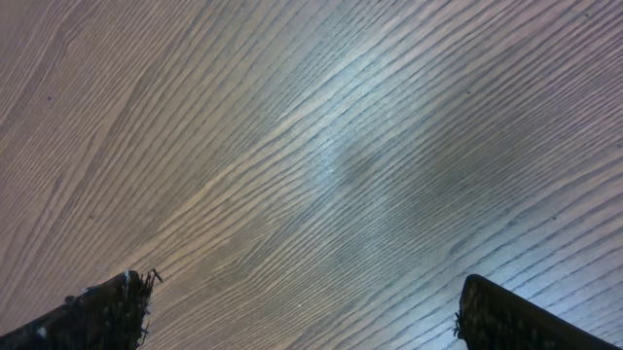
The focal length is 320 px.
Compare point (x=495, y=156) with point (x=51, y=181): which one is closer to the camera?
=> Point (x=495, y=156).
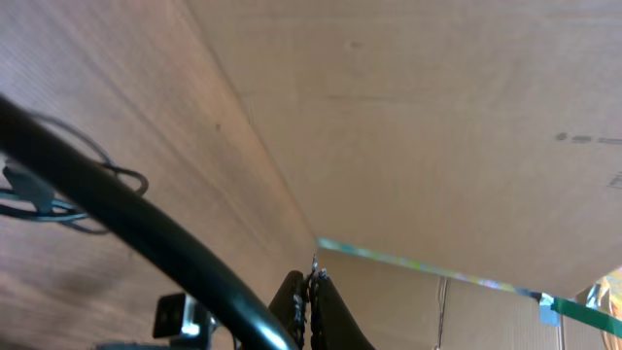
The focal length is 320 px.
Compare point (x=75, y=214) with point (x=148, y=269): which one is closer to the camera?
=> Point (x=75, y=214).
